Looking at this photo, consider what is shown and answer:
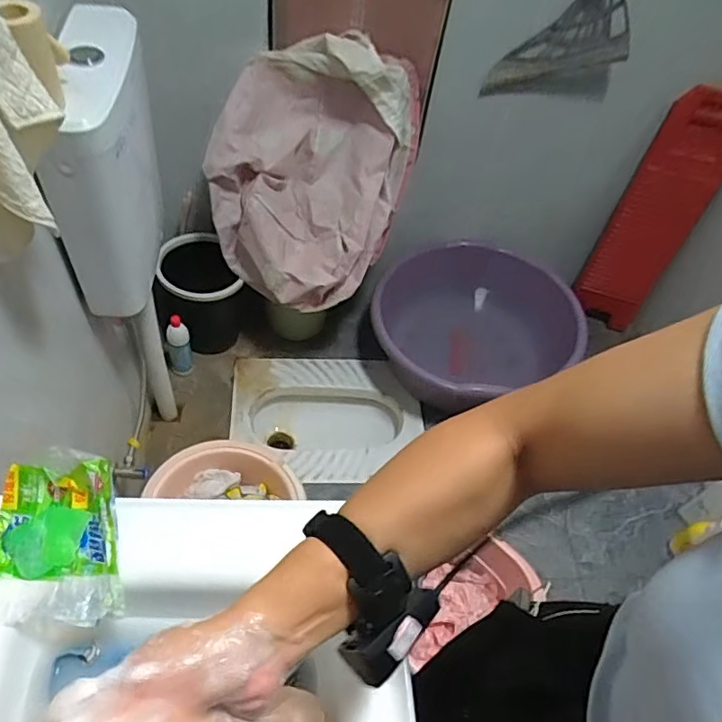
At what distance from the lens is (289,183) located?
1.503 meters

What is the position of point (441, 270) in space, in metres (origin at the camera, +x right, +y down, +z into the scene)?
(0.228, -0.252, 1.789)

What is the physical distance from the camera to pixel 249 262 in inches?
58.76

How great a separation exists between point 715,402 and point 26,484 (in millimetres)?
534

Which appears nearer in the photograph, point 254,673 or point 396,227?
point 254,673

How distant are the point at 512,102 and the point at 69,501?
51.58 inches

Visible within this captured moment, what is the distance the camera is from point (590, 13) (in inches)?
49.84

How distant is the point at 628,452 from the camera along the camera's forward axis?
0.902 feet

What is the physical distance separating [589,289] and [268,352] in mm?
995

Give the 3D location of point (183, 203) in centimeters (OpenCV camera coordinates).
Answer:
(-48.9, -41.1, 156.4)

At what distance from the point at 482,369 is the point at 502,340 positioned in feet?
0.355

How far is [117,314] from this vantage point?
1037mm

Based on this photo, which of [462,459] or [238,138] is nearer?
[462,459]

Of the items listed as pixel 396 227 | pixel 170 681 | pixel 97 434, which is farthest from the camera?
pixel 396 227

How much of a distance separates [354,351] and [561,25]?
91.5cm

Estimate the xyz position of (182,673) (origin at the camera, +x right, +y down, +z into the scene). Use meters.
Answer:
(-0.089, 0.157, 0.251)

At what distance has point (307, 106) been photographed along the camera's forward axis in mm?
1433

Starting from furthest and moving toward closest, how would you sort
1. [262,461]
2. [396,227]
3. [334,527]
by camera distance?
[396,227]
[262,461]
[334,527]

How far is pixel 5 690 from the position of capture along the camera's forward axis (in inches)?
16.35

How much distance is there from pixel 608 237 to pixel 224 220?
1.059m

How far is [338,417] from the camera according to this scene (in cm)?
171.2

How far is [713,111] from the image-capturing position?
1557 mm

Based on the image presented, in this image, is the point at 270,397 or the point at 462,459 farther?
the point at 270,397
